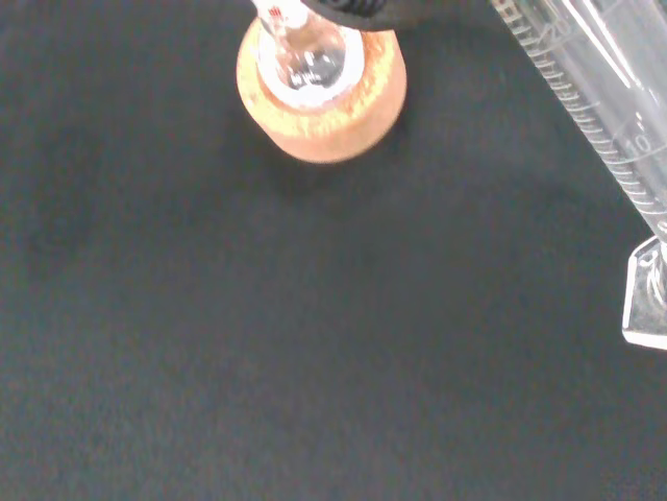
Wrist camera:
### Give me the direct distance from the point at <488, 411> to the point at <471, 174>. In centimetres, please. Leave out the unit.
10.8

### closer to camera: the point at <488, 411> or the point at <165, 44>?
point at <488, 411>

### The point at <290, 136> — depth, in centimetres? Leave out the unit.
29.9

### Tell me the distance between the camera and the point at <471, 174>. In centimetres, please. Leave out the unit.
30.0

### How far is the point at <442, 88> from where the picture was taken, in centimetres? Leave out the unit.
31.5

